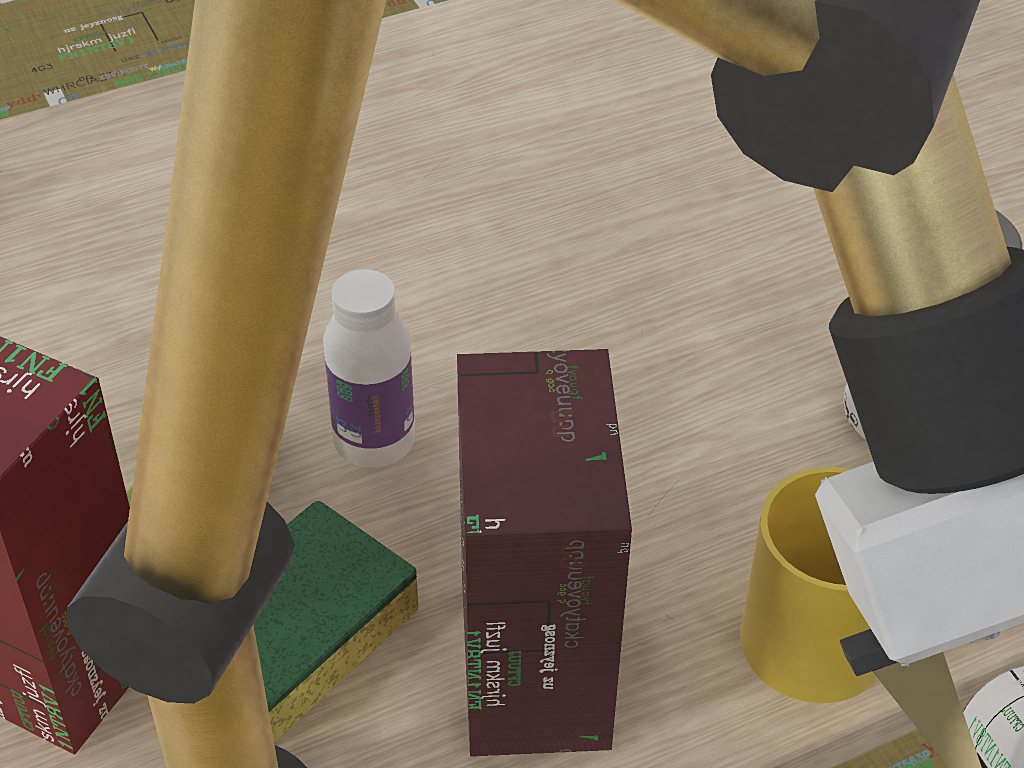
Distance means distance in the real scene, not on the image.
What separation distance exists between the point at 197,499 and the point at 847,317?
202 mm

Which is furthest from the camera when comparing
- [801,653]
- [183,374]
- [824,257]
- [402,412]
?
[824,257]

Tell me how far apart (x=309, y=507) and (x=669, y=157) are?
1.191 ft

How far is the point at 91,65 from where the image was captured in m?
2.57

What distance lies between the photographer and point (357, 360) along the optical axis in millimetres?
835

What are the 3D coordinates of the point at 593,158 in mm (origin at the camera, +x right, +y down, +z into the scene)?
(50, -139, 1063)

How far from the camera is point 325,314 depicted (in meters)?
0.97

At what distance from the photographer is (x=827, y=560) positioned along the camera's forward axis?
0.82m

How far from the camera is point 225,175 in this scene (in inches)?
16.36

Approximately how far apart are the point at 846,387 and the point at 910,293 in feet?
1.55

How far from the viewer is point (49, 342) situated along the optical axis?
0.95 metres

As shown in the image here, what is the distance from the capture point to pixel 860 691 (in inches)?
31.34

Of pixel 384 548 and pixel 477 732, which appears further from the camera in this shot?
pixel 384 548

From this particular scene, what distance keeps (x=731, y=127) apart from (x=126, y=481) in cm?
52.2

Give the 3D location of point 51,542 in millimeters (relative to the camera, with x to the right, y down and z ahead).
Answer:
(-184, 63, 691)

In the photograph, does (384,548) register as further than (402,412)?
No

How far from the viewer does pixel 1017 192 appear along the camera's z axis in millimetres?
1043
